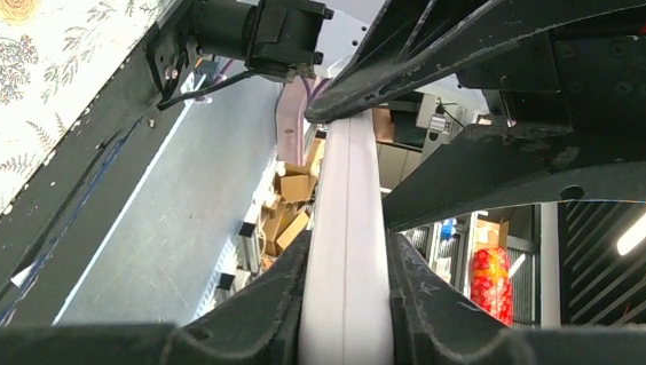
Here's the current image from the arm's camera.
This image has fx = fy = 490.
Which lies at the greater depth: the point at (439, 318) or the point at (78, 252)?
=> point at (78, 252)
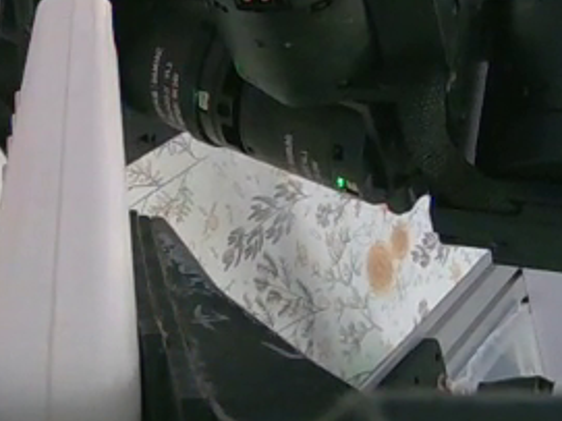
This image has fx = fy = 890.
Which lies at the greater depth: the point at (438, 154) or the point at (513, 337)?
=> point at (513, 337)
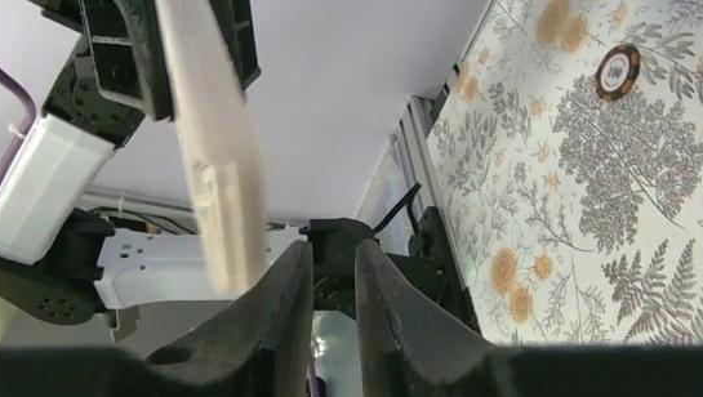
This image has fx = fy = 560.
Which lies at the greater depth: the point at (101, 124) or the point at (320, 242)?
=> point at (320, 242)
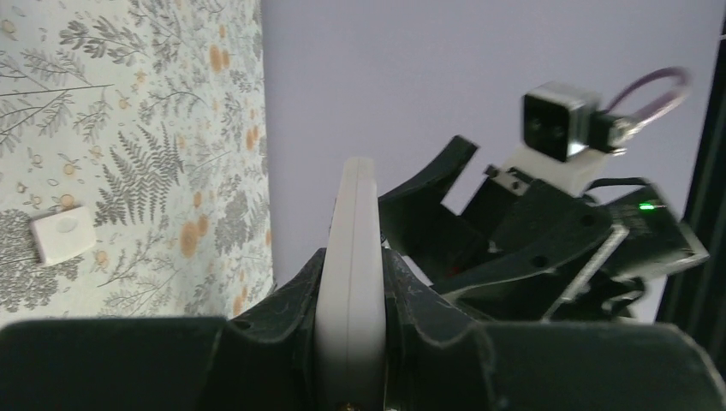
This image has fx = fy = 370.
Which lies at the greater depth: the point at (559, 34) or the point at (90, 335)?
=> point at (559, 34)
